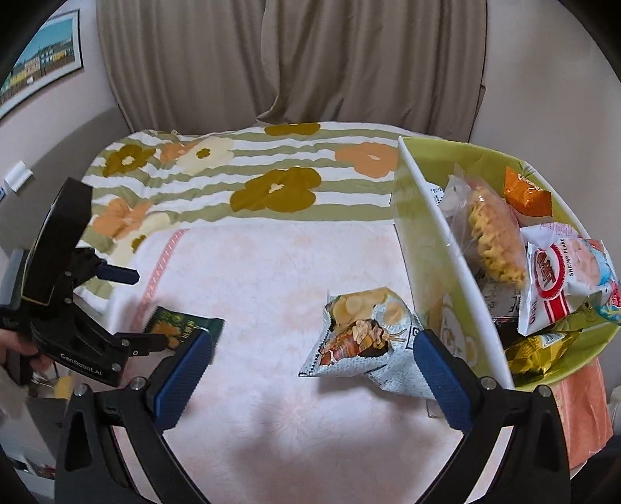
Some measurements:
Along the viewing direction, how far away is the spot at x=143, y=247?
The distance from the camera to the spot at x=143, y=247 is 33.4 cm.
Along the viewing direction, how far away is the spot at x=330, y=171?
The distance from the camera to the spot at x=330, y=171 is 78.6 cm.
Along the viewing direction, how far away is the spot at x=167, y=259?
The distance from the camera to the spot at x=167, y=259 is 31.3 cm.
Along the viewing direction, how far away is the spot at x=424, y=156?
The distance from the camera to the spot at x=424, y=156 is 27.3 cm.
